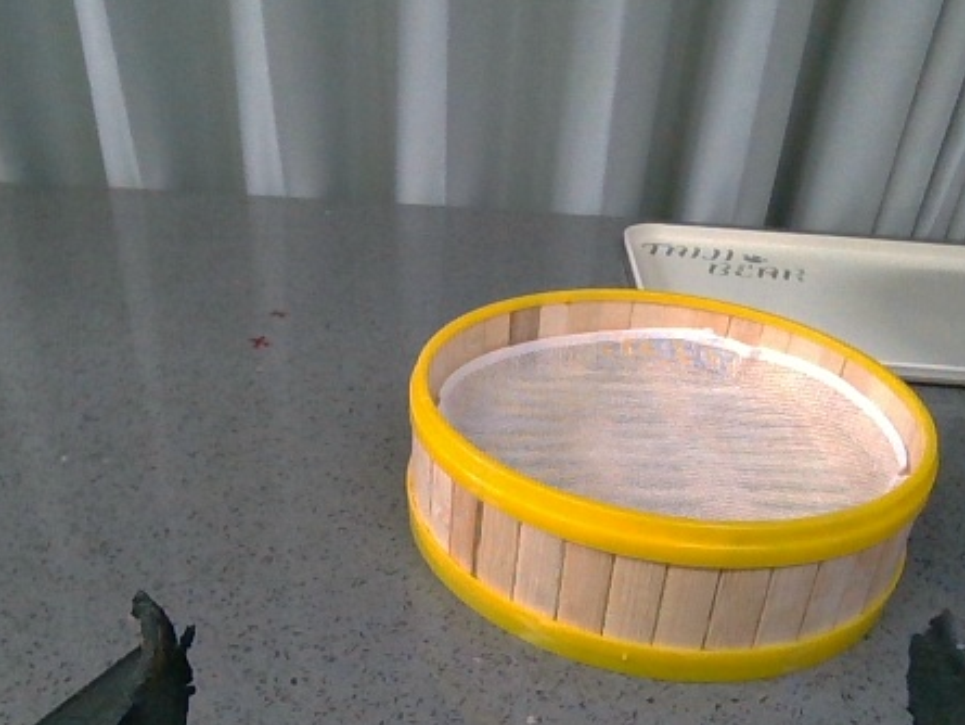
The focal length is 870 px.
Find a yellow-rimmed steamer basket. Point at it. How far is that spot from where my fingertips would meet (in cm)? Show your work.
Where the fingertips would meet: at (538, 664), depth ≈ 10.2 cm
Yellow-rimmed steamer basket: at (621, 587), depth ≈ 30.0 cm
Forward = object depth - fingertip depth = 30.0 - 10.2 = 19.8 cm
Right of the fingertips ≈ 4.6 cm
Down from the fingertips ≈ 1.5 cm
Distance = √(forward² + right² + down²) = √(19.8² + 4.6² + 1.5²) = 20.4 cm
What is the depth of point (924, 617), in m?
0.353
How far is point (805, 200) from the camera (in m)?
0.814
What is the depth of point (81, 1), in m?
0.736
